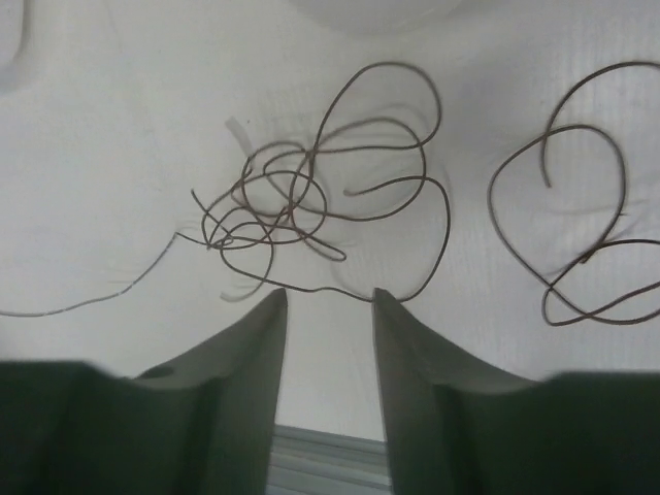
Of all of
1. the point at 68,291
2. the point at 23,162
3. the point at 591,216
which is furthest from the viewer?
the point at 68,291

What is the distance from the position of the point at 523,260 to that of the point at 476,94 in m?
0.093

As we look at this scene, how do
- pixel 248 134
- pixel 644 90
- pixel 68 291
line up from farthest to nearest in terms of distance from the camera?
1. pixel 68 291
2. pixel 248 134
3. pixel 644 90

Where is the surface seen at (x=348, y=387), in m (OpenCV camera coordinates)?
(0.013, 0.105, 0.313)

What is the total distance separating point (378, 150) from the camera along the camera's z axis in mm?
229

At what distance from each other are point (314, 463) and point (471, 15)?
1.197 feet

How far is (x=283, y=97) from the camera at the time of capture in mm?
238

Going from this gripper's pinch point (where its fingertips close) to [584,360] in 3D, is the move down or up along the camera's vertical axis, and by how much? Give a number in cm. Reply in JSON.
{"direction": "down", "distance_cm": 4.5}

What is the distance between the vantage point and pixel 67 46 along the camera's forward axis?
283mm

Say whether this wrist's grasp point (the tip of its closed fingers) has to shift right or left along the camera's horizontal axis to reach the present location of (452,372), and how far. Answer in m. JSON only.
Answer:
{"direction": "right", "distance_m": 0.023}

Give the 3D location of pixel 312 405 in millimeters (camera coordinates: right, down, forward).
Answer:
(-15, 129, 338)

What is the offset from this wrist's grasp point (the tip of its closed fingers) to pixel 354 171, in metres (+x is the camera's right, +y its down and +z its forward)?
(0.015, -0.066, 0.090)

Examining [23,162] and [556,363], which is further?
[23,162]

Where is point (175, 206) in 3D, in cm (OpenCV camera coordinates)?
(-11.8, -3.5, 30.4)

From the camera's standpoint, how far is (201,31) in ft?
0.789

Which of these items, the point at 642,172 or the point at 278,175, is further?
the point at 278,175

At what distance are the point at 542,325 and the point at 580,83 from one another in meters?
0.132

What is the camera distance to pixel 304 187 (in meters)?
0.256

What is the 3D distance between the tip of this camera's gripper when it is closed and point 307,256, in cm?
12.9

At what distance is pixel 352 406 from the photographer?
32.1 cm

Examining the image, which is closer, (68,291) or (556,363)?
(556,363)

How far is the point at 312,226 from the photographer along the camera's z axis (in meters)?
0.266

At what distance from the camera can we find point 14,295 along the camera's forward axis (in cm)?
44.7

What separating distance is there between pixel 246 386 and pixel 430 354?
0.038m

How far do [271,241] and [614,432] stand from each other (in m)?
0.262

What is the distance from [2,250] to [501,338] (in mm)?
487

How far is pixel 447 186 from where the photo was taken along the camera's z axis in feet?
0.730
